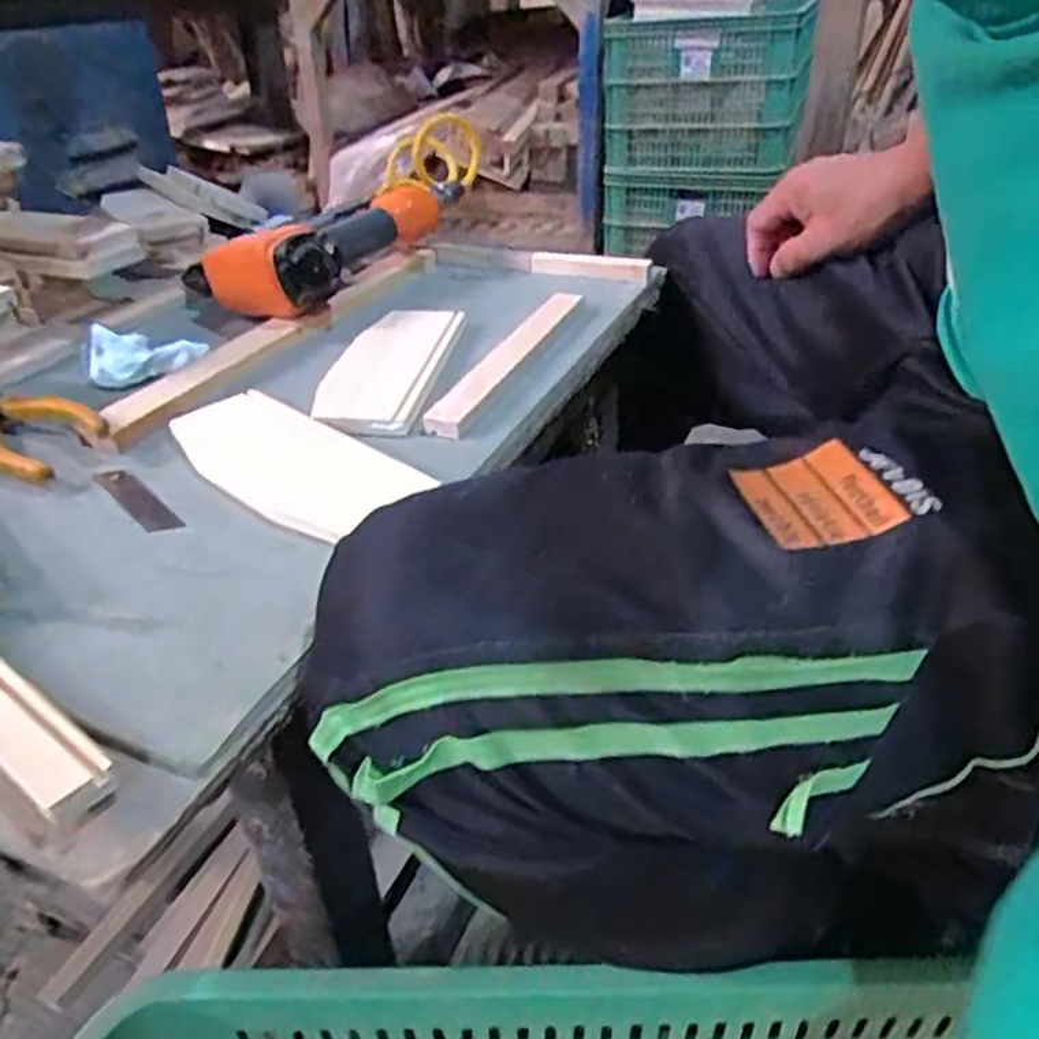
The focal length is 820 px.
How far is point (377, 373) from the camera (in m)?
0.554
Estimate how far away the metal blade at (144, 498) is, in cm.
44.4
